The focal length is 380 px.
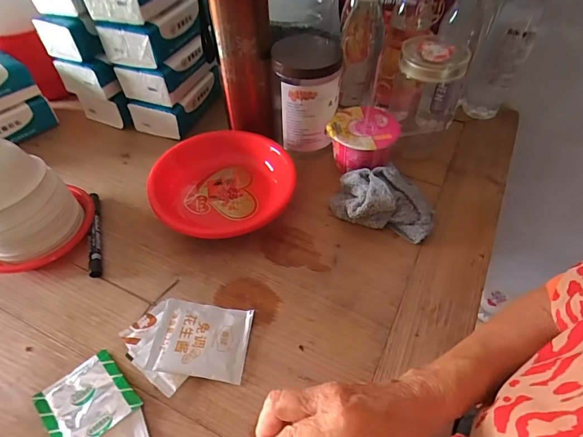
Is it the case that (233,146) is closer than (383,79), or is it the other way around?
(233,146)

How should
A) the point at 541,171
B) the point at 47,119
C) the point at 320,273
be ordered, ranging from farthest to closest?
the point at 541,171
the point at 47,119
the point at 320,273

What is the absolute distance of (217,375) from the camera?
0.38 m

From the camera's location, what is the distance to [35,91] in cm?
59.3

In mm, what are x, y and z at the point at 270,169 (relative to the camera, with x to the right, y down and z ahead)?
(-30, -69, 532)

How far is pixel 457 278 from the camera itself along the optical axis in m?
0.45

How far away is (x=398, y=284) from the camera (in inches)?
17.76

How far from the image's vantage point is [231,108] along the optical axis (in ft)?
1.88

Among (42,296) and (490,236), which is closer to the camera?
(42,296)

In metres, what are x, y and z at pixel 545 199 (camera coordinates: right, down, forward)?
(0.502, -0.037, 0.751)

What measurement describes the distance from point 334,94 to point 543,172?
480 mm

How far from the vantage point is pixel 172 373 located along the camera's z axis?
14.83 inches

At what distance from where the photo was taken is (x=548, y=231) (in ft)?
2.54

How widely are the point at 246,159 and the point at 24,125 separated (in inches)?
14.68

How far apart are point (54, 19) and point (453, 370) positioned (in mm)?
659

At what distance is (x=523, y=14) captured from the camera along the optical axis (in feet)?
1.78

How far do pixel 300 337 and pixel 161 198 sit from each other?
0.24 meters

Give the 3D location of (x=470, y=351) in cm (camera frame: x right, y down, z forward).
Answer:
(14.5, 10.7, 30.7)

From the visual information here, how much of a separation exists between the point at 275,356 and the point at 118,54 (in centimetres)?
46.7

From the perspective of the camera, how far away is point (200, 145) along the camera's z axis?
1.739 ft

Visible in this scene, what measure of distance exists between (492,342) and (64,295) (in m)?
0.45

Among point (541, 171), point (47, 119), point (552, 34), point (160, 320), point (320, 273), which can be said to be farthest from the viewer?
point (541, 171)

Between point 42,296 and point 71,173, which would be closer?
point 42,296
